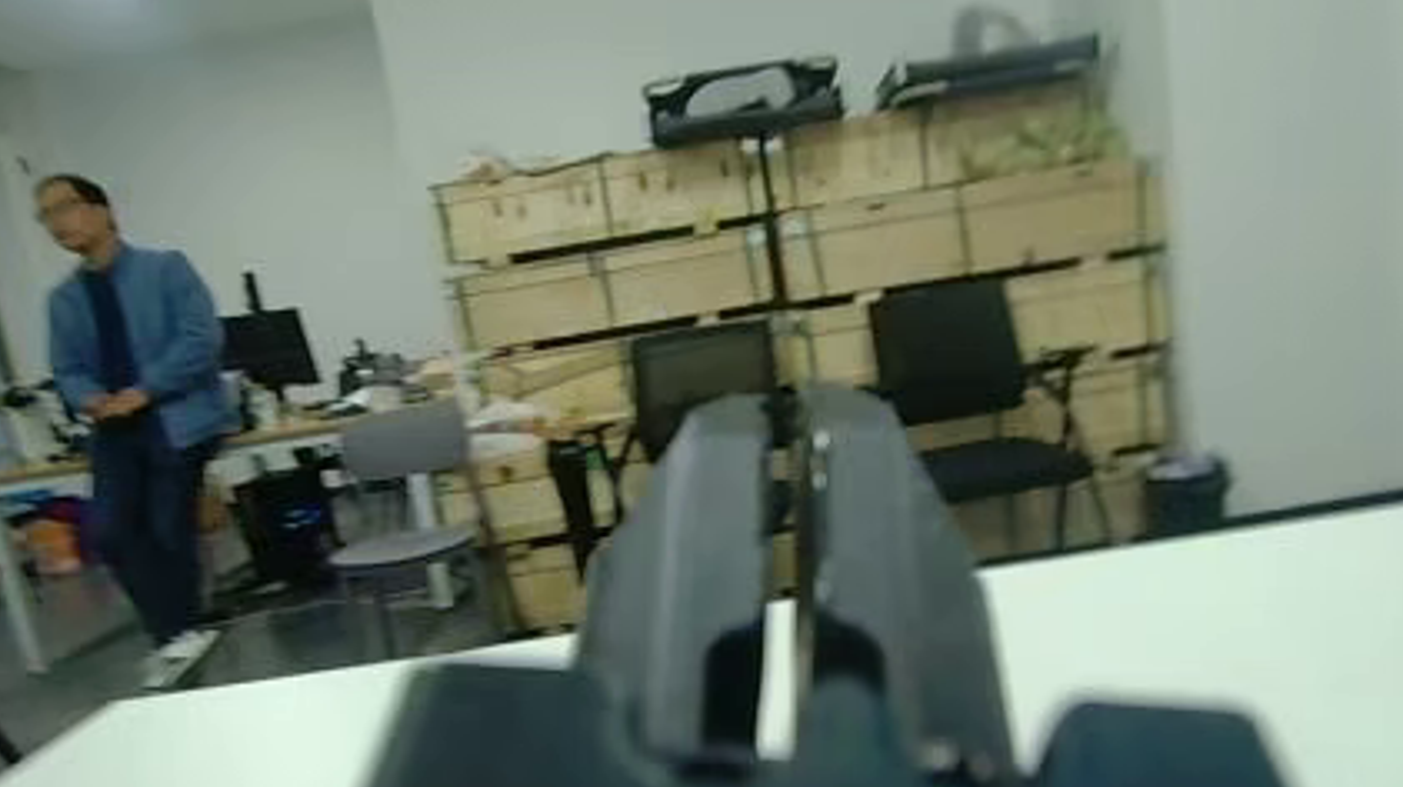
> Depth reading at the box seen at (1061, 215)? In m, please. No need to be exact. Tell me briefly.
2.9 meters.
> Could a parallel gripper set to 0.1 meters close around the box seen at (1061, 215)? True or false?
false
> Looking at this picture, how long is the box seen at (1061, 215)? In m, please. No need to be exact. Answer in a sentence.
My estimate is 0.5 meters.
